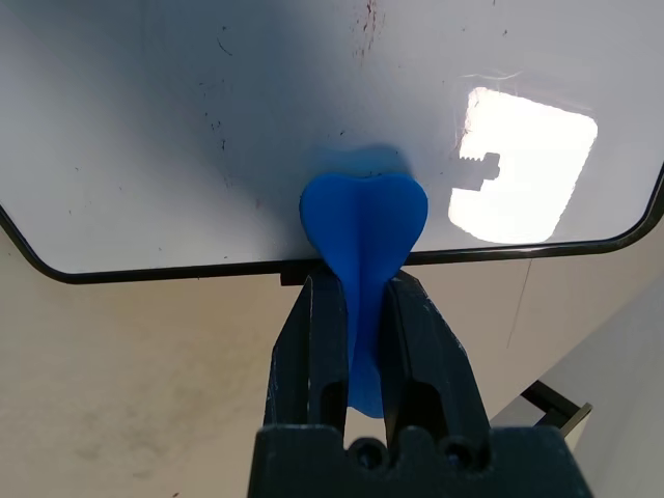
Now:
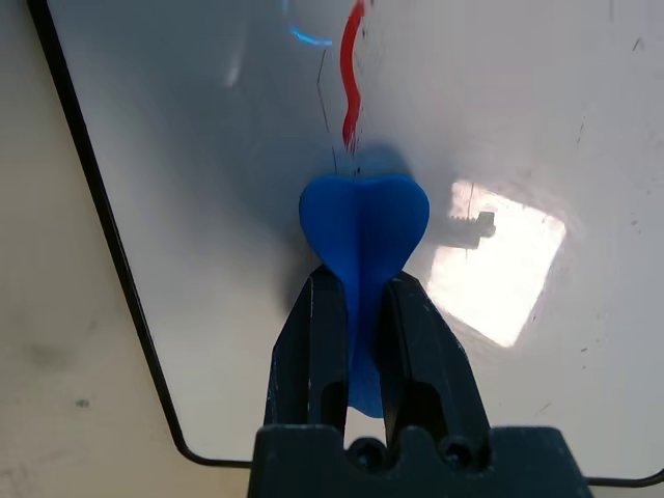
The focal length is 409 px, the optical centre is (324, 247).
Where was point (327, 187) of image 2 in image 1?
moved
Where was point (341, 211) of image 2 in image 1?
moved
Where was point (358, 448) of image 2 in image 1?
on the gripper
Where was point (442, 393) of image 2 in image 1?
on the gripper
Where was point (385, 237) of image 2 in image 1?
moved
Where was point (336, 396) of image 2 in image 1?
on the gripper
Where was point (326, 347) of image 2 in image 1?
on the gripper
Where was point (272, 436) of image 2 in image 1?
on the gripper
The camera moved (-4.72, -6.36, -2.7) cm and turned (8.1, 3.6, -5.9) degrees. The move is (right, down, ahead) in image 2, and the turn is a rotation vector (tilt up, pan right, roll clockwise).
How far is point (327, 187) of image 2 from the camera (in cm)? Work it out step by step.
In image 1: it moved, so can't triangulate
Depth ~ 10.7 cm
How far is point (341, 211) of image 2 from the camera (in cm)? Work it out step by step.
In image 1: it moved, so can't triangulate
Depth ~ 10.7 cm
